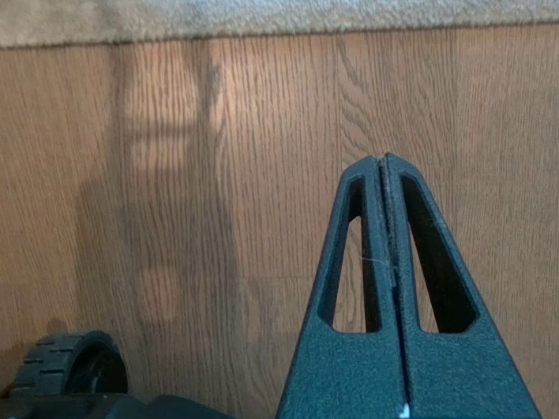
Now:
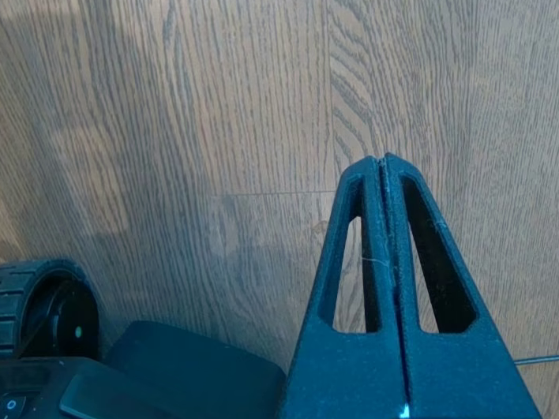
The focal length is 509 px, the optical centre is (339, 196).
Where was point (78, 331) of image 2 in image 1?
hidden
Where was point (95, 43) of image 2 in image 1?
[163, 150]
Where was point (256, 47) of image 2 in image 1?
[286, 154]
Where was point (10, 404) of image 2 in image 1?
out of view
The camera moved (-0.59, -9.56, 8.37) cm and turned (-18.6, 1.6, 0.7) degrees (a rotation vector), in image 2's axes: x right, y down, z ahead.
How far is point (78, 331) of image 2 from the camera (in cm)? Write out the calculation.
In image 1: hidden, so can't triangulate
Estimated depth ≈ 49.9 cm
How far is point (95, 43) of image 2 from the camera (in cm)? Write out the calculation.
In image 1: (163, 150)
Lens distortion: small
With the camera's turn undone = (163, 150) rotated by (18.6, -1.6, -0.7) degrees = (129, -27)
Parallax in y = -27 - 43 = -70 px
Pixels from centre = -27 - 196 = -223 px
Depth = (focal length × move down - pixels from centre × move ahead) / parallax = (509 × (-9.56) - (-223) × 8.37) / (-70) = (-4866.04 - (-1866.51)) / (-70) = -2999.53 / (-70) = 42.9 cm
